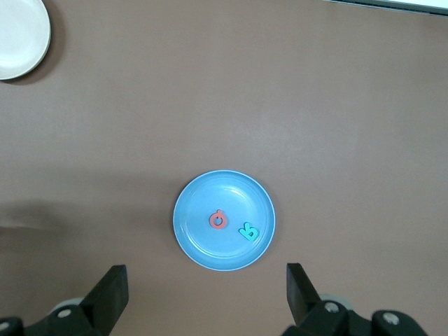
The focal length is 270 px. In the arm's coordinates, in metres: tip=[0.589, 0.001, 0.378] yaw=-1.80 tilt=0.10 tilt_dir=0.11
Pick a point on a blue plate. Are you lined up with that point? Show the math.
Blue plate: pixel (225, 213)
Spot straight below the gripper: (224, 195)
Offset right in the picture: about 0.001 m
Offset up in the picture: about -0.038 m
Picture right, in the arm's axes = (cos(yaw), sin(yaw)) = (cos(-1.80), sin(-1.80)) = (-0.227, -0.974)
Picture up, in the arm's axes = (-sin(yaw), cos(yaw)) = (0.974, -0.227)
Move = offset right * picture right + offset up * picture up = 0.001 * (-0.227, -0.974) + (-0.038) * (0.974, -0.227) = (-0.037, 0.008) m
New position = tip + move = (0.589, 0.001) + (-0.037, 0.008) = (0.552, 0.009) m
Distance to move = sqrt((-0.037)^2 + 0.008^2) = 0.038 m
Lined up (within 0.02 m)? 0.038 >= 0.02, so no
